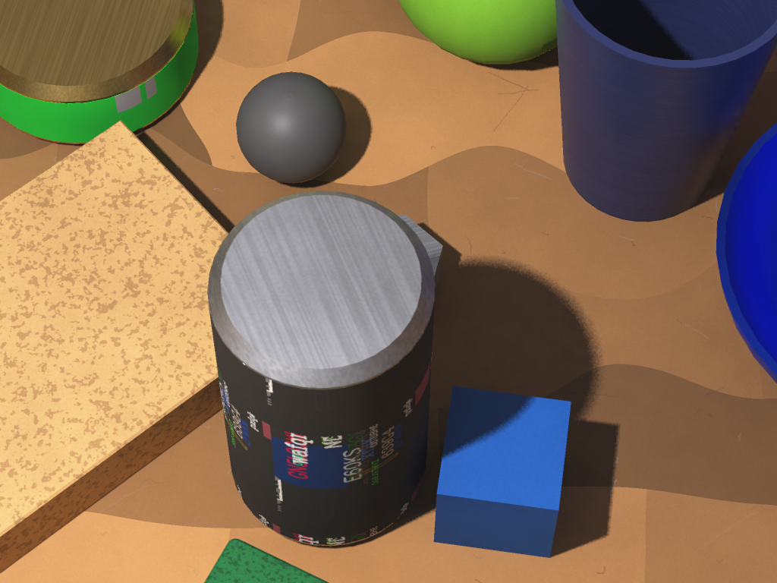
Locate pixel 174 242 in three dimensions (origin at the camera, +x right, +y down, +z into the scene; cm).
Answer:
(-7.4, -1.7, 72.4)

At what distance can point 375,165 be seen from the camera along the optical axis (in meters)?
0.769

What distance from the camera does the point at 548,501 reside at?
661 mm

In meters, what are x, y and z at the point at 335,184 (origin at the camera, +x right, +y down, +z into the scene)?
(-0.019, -0.039, 0.765)

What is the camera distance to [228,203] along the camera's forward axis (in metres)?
0.761

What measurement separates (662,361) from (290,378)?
0.185 meters

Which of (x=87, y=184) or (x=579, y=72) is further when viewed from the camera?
(x=87, y=184)

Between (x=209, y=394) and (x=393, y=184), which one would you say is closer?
(x=209, y=394)

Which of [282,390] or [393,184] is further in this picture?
[393,184]

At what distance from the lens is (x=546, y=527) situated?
2.205 ft

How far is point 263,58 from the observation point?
0.793 meters

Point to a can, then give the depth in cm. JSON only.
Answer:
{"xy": [324, 363], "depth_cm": 59.0}

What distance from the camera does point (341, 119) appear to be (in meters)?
0.746

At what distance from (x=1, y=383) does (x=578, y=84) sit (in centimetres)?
21.6

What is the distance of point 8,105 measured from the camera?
75.9cm

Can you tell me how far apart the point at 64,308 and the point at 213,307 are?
12.3 cm

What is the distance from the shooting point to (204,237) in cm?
72.5

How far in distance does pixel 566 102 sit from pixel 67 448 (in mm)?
206
